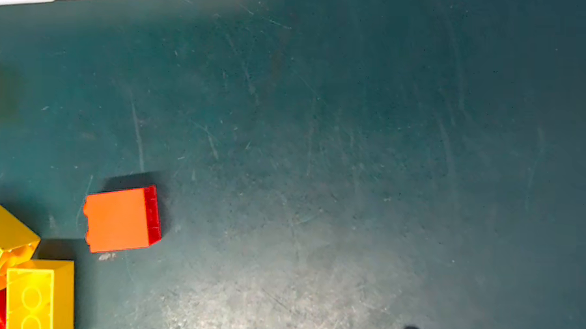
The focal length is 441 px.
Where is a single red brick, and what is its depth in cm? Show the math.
Pixel: (119, 219)
Opposite edges: (88, 223), (159, 215)
Span in the image = sqrt((159 - 88)^2 + (223 - 215)^2) = 71 px
Real span ≈ 4.2 cm
Depth = focal length * real span / span in the image = 441 * 4.2 / 71 = 26.1 cm
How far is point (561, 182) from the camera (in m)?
0.23
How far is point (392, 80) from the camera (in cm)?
24.5
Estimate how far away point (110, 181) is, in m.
0.28
